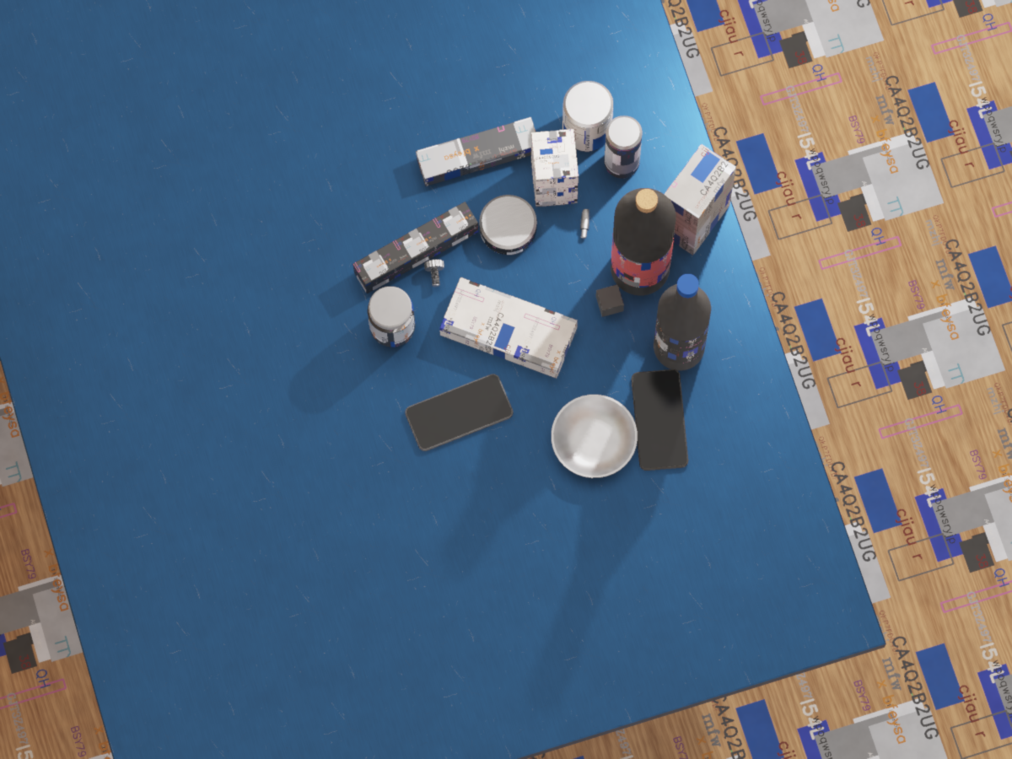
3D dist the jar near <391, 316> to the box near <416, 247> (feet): 0.5
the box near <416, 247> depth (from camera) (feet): 16.8
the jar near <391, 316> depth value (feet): 16.5
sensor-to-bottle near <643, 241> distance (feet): 16.1
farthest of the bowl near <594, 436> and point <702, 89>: point <702, 89>
